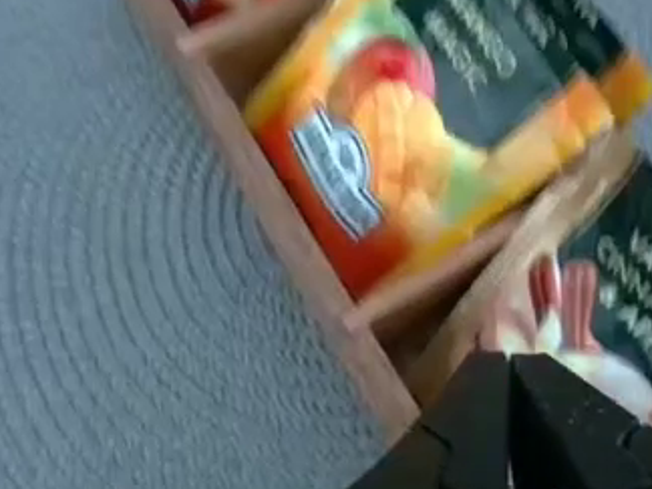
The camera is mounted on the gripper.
| the spot at pixel column 35, row 95 to the spot at pixel column 252, row 35 depth separation | 59 millimetres. |
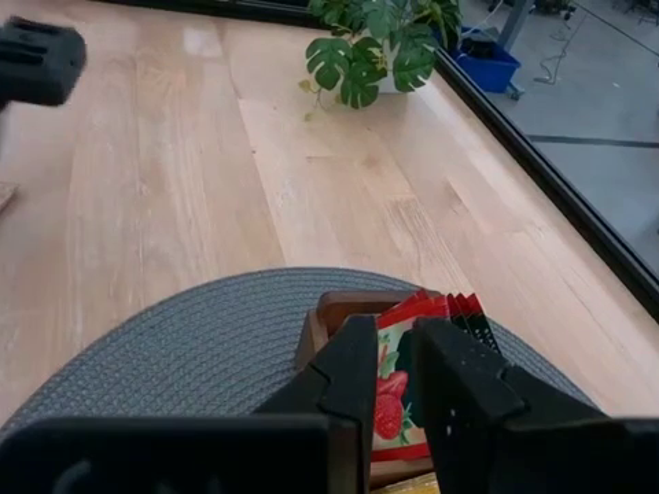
| the spot at pixel column 540, row 99 to the spot at pixel column 639, row 243 depth separation | 901 millimetres. |
